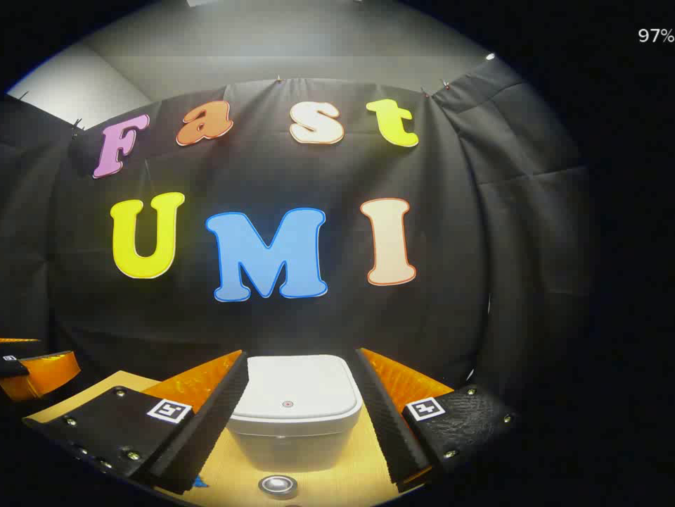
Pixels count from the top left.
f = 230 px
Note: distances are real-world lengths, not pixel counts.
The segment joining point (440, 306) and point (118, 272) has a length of one hundred eleven centimetres.
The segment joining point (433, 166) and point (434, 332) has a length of sixty-nine centimetres.
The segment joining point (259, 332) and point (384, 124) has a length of ninety-four centimetres.
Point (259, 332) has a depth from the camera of sixty centimetres.
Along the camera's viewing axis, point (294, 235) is sixty-three centimetres out.
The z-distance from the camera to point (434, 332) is seventy-one centimetres.
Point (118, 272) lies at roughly forty-seven centimetres from the camera.
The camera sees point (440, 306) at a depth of seventy-one centimetres.
